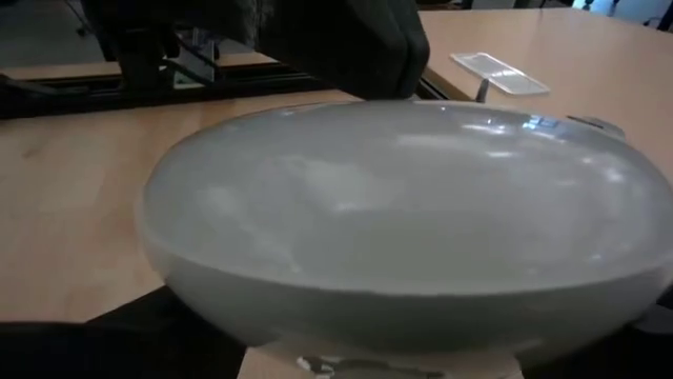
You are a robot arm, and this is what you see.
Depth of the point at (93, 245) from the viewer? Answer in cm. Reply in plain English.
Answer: The distance between the lens and the point at (93, 245) is 26.3 cm.
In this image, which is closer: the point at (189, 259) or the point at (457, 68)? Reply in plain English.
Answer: In this photo, of the point at (189, 259) and the point at (457, 68), the one closer to the camera is the point at (189, 259).
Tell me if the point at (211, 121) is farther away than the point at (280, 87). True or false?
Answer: false
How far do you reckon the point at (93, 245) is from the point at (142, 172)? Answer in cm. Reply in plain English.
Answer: A string stretched from the point at (93, 245) to the point at (142, 172) would measure 9.8 cm.
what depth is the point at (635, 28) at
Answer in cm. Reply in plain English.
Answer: The camera is separated from the point at (635, 28) by 90.7 cm.
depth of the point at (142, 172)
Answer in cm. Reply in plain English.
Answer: The camera sees the point at (142, 172) at a depth of 33.9 cm.
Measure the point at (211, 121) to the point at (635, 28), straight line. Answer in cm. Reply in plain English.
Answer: Measured in 3D, the distance from the point at (211, 121) to the point at (635, 28) is 111.7 cm.
